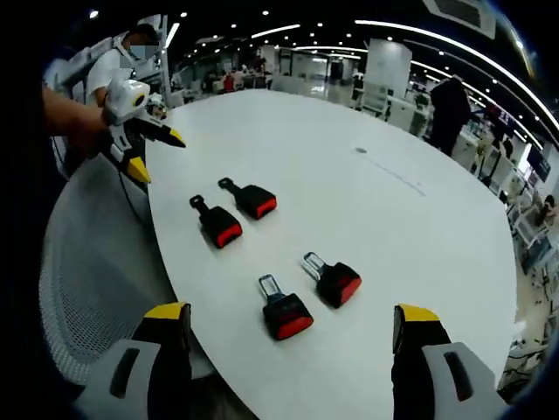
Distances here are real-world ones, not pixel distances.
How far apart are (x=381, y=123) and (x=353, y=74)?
414.5 centimetres

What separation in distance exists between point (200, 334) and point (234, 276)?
3.98 inches

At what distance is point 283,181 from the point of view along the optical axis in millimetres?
411

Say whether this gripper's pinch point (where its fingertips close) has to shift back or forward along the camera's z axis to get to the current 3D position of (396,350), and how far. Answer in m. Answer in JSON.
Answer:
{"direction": "back", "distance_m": 0.066}

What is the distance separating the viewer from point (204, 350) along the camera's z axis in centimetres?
17.4

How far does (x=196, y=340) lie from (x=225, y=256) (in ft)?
0.46

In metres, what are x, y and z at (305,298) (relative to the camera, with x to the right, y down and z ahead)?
(0.027, 0.111, 0.233)

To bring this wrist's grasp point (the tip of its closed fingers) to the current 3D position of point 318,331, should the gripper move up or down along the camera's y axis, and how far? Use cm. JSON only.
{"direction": "down", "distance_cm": 8.3}

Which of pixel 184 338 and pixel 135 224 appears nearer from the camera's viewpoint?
pixel 184 338

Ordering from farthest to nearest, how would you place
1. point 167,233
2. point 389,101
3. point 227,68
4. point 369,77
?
point 227,68, point 369,77, point 389,101, point 167,233

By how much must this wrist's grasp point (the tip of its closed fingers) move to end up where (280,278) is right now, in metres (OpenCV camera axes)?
(-0.010, 0.026, 0.128)

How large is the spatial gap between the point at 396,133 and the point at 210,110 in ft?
3.51

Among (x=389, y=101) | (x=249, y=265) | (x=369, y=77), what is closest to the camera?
(x=249, y=265)

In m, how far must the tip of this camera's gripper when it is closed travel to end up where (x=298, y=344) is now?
0.12

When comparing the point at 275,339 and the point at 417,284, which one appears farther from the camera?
the point at 417,284

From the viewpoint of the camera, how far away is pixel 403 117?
85.75 inches

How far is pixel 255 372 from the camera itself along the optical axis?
0.528 feet

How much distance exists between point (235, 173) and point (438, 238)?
497 mm

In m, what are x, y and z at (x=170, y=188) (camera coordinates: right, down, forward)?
(-0.285, -0.070, 0.395)

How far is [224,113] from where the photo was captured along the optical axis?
86.8 cm

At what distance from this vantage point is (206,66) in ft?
11.80

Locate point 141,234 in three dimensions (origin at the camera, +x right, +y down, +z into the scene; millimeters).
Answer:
(-303, 38, 303)

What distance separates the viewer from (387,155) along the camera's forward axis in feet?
1.80

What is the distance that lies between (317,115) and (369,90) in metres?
2.64

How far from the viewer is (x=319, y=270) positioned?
0.25 metres

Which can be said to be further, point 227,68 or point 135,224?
point 227,68

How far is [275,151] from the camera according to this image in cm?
51.4
